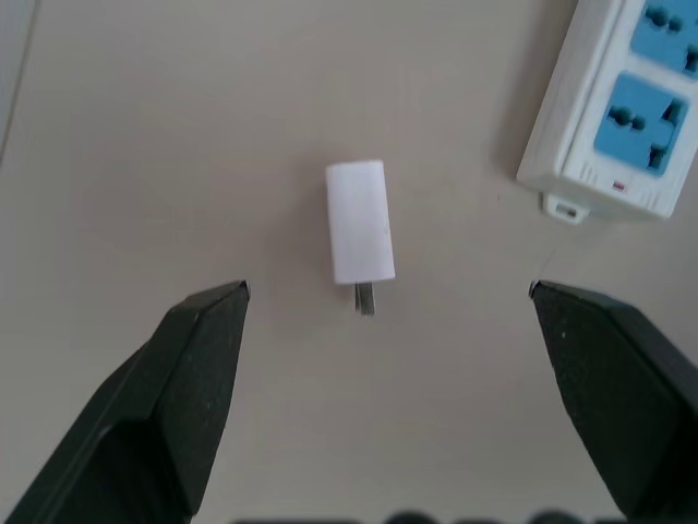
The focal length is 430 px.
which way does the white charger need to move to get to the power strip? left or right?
right
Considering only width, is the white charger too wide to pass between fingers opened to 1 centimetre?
yes
